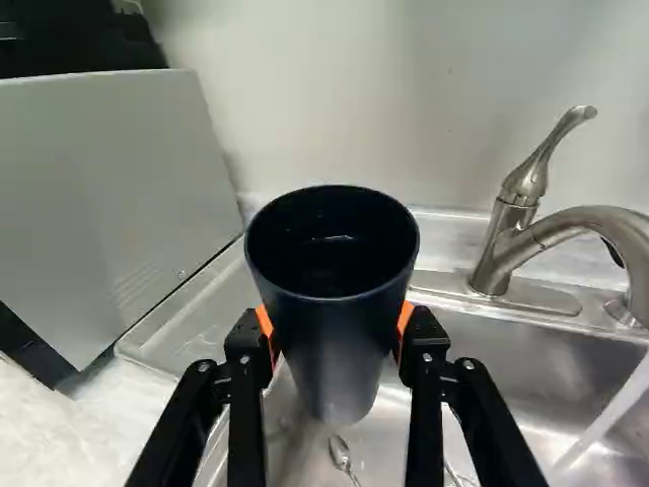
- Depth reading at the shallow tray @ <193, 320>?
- 14.9 inches
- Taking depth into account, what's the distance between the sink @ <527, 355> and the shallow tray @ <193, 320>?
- 20.6 inches
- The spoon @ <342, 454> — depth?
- 15.5 inches
